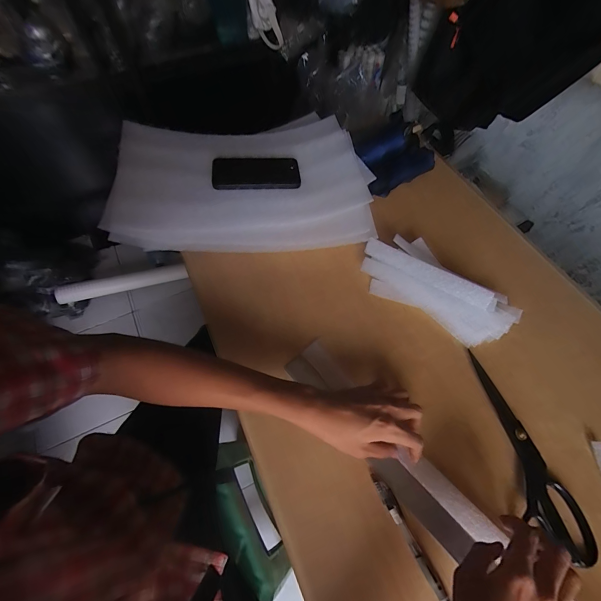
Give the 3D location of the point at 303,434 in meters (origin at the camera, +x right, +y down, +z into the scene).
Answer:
(0.004, 0.171, 0.406)

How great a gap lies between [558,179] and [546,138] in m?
0.135

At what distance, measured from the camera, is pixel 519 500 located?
1.191 ft

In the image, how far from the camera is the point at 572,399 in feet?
1.436

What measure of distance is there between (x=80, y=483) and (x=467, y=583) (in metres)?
0.383

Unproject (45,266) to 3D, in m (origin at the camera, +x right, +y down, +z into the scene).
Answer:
(-0.948, -0.126, 1.186)

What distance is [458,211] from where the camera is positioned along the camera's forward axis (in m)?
0.571

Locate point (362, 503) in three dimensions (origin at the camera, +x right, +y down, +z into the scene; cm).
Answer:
(7.1, 23.1, 36.2)

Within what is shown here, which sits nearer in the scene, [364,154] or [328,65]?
[364,154]

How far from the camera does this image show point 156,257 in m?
1.359

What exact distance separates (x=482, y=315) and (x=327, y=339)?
228 mm

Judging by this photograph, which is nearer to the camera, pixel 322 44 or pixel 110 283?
pixel 322 44

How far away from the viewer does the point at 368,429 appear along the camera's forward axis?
0.347 m

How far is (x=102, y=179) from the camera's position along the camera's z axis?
1339 millimetres

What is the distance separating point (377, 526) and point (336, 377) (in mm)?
175

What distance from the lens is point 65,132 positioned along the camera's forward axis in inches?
41.42

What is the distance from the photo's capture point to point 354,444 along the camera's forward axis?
1.157 ft

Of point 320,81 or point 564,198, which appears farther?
point 320,81

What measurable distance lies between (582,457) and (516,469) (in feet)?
0.305

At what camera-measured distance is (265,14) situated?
1012mm

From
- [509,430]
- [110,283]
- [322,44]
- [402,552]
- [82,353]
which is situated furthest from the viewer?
[110,283]

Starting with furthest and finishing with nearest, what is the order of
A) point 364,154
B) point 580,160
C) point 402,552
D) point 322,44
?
1. point 322,44
2. point 580,160
3. point 364,154
4. point 402,552

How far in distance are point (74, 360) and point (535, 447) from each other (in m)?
0.523
